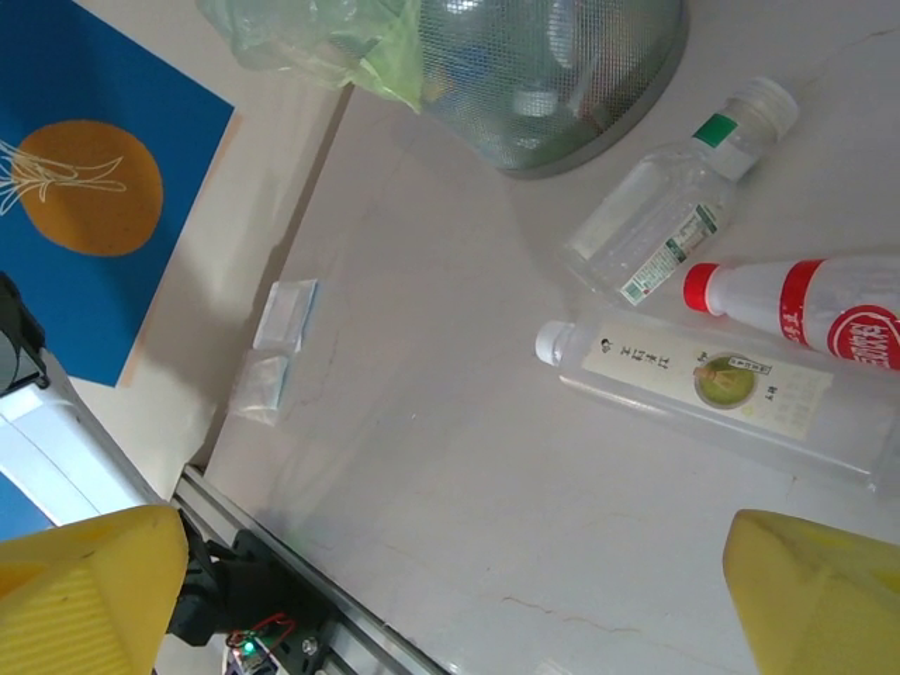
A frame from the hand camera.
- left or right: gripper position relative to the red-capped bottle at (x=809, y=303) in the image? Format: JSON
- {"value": "left"}
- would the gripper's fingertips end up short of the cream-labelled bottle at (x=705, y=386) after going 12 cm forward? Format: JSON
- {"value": true}
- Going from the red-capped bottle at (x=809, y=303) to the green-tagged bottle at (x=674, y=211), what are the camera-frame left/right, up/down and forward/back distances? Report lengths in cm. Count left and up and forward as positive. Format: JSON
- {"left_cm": 3.9, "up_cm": 6.0, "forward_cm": 6.8}
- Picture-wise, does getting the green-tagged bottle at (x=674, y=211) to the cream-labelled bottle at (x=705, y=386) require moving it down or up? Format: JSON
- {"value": "down"}
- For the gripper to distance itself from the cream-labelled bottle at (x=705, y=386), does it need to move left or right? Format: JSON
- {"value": "left"}
